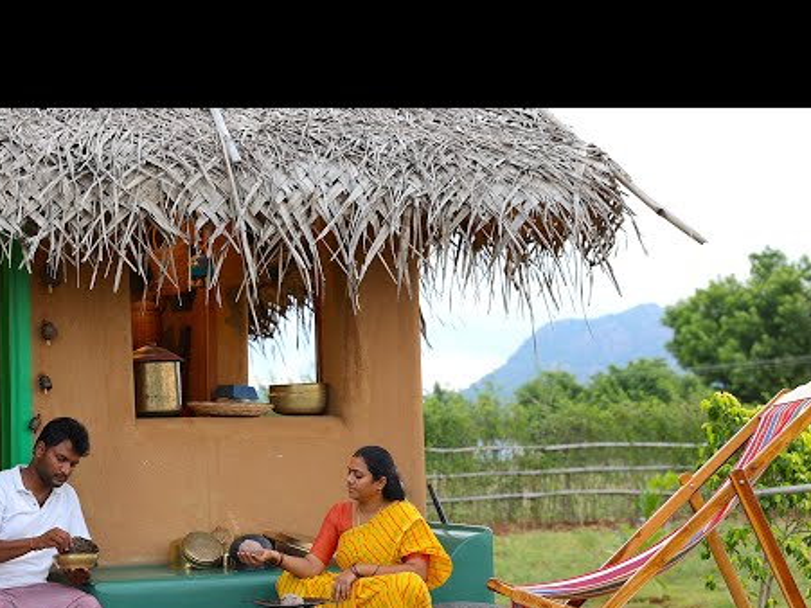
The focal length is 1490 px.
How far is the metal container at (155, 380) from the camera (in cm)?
759.8
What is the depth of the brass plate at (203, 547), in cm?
724.6
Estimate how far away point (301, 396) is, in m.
7.855
